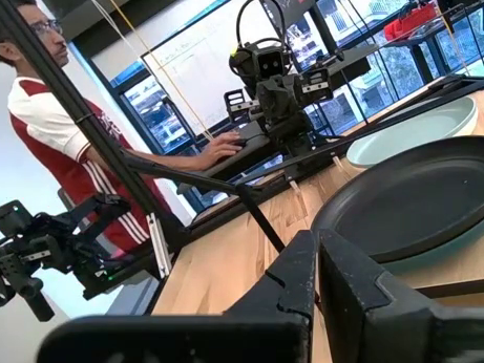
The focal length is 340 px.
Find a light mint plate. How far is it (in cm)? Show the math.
Location: (403, 136)
Opposite edges: (347, 155), (476, 112)
Size in the image = sqrt((476 - 347)^2 + (155 - 112)^2) = 136 px
True size ≈ 19.5 cm
Distance from the camera = focal length * true size / size in the image = 340 * 19.5 / 136 = 48.8 cm
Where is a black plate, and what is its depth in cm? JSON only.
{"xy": [419, 198], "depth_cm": 34.8}
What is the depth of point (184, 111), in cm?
354.9
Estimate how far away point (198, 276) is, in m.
0.619
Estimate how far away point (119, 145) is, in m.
0.752
